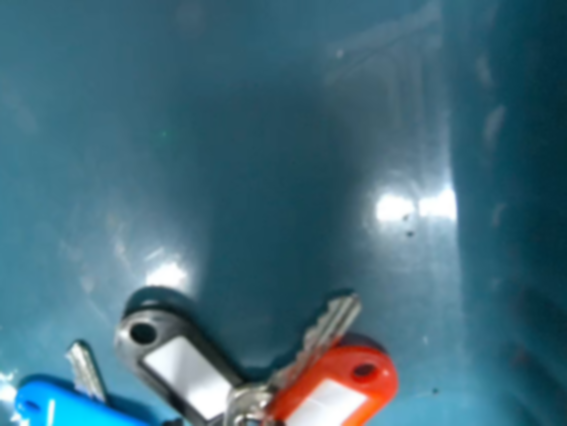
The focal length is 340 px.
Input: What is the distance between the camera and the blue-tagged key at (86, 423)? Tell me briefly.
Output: Maybe 9.4 centimeters.
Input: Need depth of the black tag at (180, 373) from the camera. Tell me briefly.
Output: About 8.7 centimeters from the camera.
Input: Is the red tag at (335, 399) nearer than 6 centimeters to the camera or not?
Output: nope
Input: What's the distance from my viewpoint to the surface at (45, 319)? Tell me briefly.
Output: Roughly 8.2 centimeters.
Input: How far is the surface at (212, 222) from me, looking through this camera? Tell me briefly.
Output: Around 7.2 centimeters.
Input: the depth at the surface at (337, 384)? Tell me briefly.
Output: 8.6 centimeters from the camera.
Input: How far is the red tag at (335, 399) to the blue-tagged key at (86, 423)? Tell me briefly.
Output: ~7.6 centimeters
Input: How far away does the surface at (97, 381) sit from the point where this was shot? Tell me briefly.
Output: Maybe 9.1 centimeters.
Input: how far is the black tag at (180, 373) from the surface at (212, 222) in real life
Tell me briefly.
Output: Roughly 4.3 centimeters.
